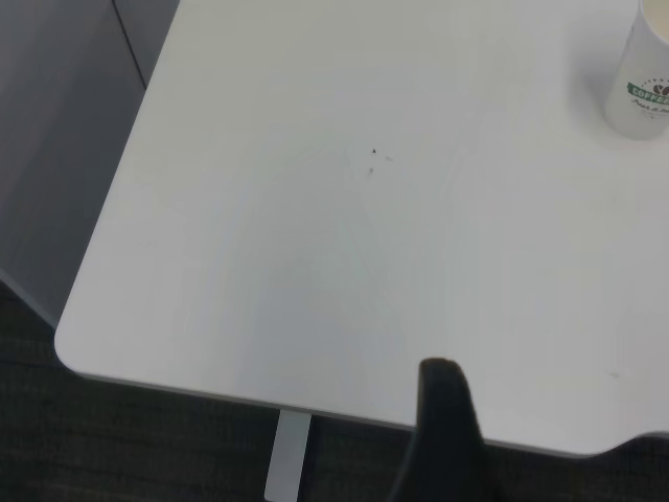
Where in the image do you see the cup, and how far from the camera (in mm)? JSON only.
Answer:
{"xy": [645, 78], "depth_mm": 513}

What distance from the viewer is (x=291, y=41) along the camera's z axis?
2.063 ft

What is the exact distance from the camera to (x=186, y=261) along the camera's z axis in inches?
20.50

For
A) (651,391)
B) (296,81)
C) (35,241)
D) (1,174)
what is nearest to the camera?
(651,391)

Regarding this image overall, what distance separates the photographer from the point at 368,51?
2.045 feet

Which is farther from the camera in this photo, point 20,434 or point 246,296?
point 20,434

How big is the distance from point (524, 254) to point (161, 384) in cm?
30.2

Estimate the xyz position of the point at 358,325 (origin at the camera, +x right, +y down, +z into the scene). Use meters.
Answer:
(0.013, 0.052, 0.497)

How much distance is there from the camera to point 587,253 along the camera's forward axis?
525 millimetres

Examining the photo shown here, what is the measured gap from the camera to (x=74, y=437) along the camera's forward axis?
4.016 ft

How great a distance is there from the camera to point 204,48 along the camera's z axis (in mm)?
624

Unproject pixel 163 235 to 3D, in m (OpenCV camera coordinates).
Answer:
(-0.147, -0.019, 0.531)

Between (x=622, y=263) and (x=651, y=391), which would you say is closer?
(x=651, y=391)

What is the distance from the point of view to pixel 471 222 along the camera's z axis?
1.767 feet

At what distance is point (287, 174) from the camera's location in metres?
0.560

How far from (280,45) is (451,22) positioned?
17.0 cm

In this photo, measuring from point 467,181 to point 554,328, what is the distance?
0.146 metres

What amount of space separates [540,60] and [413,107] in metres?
0.136
